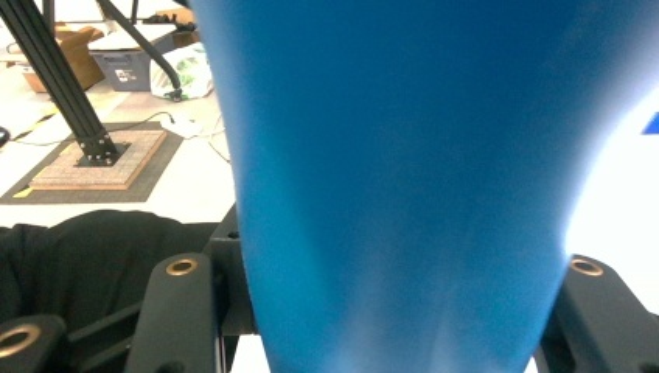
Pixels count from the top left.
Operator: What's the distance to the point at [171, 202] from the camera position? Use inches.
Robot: 58.0
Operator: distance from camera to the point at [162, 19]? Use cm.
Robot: 346.6
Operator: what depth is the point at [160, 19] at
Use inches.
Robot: 136.1
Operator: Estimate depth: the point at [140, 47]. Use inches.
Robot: 100.1
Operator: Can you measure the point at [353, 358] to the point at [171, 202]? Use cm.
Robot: 157.4
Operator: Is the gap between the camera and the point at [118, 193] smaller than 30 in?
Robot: No.
